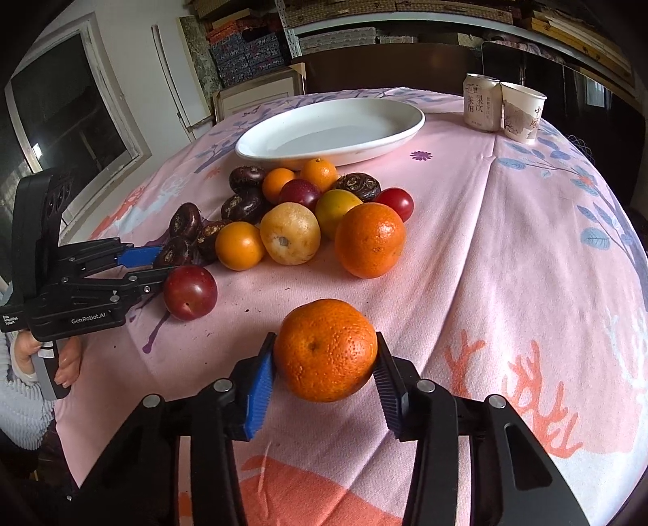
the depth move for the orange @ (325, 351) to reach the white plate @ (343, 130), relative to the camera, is farther
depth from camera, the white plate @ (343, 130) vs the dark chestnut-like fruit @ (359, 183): farther
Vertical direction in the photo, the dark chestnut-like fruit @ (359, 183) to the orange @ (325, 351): down.
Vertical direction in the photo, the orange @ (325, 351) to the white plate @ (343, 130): up.
